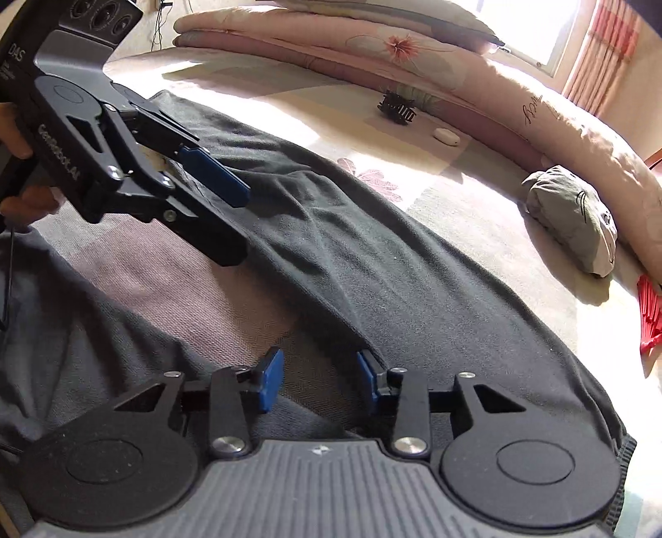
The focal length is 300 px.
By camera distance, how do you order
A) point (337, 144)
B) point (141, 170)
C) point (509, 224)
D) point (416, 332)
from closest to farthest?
point (141, 170)
point (416, 332)
point (509, 224)
point (337, 144)

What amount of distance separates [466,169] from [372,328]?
15.35 inches

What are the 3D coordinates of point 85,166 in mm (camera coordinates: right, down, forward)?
(-79, -40, 76)

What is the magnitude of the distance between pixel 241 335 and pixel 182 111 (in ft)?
1.30

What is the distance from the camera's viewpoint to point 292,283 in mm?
204

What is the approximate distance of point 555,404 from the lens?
17.7 centimetres

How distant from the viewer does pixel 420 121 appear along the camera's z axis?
582mm

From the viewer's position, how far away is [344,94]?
58.6 cm

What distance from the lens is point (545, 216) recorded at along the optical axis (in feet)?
1.21

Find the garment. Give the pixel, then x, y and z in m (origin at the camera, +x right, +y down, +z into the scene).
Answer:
(372, 257), at (0.043, -0.022, 0.248)

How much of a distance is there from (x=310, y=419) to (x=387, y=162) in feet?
1.15

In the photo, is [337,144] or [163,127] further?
[337,144]

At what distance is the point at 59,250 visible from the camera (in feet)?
0.62

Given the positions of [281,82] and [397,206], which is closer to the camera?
[397,206]

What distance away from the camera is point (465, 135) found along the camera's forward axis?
59.8 cm

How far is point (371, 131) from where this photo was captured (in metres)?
0.46

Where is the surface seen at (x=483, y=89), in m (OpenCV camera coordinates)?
(0.351, -0.421, 0.497)

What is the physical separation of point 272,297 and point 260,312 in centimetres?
1.4
